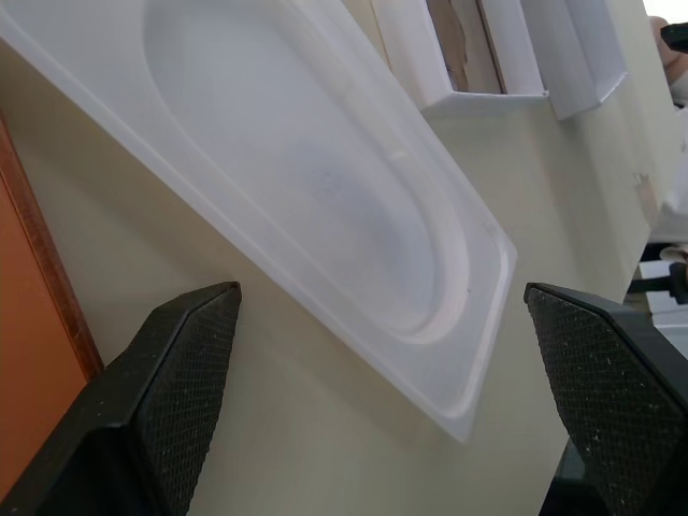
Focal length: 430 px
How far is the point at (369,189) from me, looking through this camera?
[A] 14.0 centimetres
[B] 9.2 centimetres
[A] 14.0 centimetres
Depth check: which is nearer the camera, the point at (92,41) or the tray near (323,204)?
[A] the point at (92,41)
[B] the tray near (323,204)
[A] the point at (92,41)
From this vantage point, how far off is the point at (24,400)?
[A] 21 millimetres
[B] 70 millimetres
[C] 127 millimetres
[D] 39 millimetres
[B] 70 millimetres
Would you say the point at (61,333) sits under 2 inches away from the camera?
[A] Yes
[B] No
[B] No
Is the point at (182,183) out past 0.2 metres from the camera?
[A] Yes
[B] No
[B] No
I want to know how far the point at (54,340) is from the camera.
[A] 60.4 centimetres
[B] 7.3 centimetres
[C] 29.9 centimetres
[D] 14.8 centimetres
[B] 7.3 centimetres
